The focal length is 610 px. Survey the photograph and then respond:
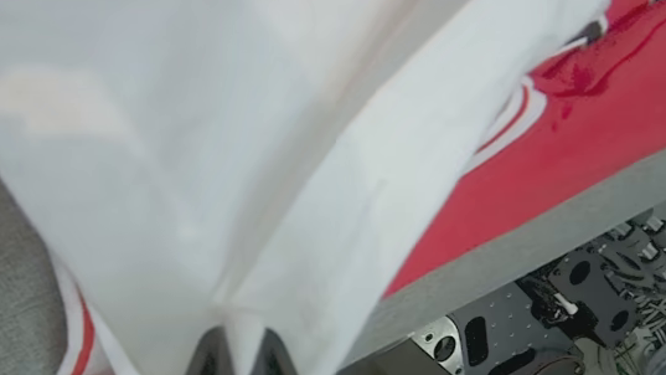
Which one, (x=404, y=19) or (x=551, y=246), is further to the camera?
(x=551, y=246)

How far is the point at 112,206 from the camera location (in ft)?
0.456

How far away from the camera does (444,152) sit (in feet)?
0.524

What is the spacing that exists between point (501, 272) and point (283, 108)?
157mm

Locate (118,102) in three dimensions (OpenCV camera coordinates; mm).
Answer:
(-49, -19, 139)

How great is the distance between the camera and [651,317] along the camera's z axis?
76.6cm

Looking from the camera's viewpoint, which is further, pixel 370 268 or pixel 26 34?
pixel 370 268

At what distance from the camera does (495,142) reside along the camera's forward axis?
19.4 centimetres

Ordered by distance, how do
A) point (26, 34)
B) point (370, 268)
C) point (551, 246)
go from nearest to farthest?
point (26, 34) < point (370, 268) < point (551, 246)

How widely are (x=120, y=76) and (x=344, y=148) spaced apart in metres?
0.054

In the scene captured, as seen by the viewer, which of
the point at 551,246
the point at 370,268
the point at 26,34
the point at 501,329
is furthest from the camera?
the point at 501,329

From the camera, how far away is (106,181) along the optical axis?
13.8cm

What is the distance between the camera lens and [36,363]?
16.5cm

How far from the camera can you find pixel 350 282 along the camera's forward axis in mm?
145

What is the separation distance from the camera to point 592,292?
57.9 cm

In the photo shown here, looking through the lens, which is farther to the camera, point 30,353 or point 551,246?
point 551,246

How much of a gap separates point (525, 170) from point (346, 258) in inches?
3.54

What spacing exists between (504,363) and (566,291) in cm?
9.9

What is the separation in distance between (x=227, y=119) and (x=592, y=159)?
133mm

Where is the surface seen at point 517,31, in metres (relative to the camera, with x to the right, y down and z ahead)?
(0.044, -0.037, 0.163)

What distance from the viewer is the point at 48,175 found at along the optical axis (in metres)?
0.132

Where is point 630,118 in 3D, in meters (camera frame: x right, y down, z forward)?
(0.099, -0.022, 0.221)

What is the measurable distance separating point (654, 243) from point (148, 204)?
1.742 ft
